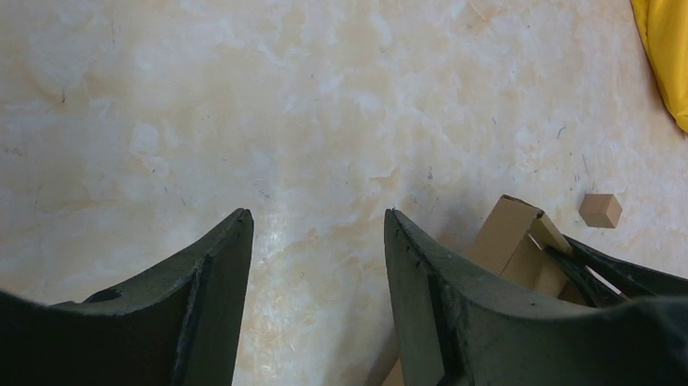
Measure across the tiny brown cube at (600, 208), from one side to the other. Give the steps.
Real span ~ 3.3 cm
Edges: (599, 226), (601, 194)
Span in pixels = sqrt((601 - 599)**2 + (226 - 194)**2) = 32 px
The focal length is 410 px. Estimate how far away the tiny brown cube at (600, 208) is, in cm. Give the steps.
Depth = focal length * real span / span in pixels = 410 * 3.3 / 32 = 42.3 cm
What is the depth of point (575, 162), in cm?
41.0
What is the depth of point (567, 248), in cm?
26.6
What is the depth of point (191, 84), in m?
0.22
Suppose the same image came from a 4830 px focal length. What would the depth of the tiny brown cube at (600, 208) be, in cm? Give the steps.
Depth = focal length * real span / span in pixels = 4830 * 3.3 / 32 = 498.1 cm
